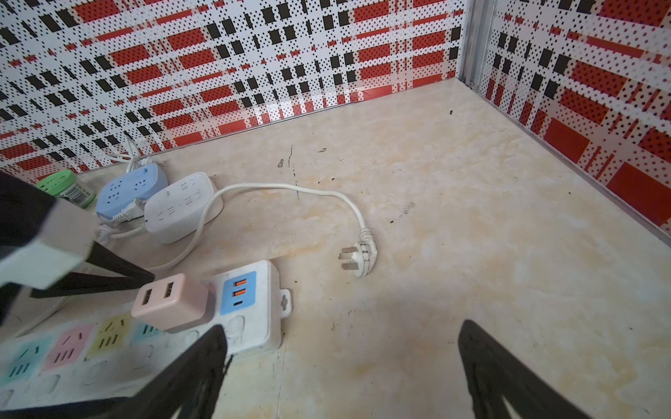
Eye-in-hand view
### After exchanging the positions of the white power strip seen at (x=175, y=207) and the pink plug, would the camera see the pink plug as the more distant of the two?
yes

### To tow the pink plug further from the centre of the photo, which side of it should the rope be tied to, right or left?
left

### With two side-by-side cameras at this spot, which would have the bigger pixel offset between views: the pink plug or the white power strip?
the pink plug

